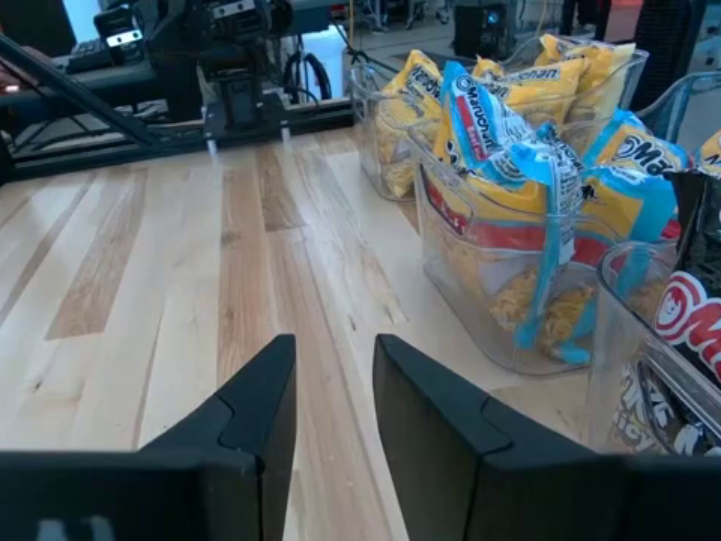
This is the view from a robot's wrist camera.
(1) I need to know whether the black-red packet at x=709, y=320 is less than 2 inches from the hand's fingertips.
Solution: No
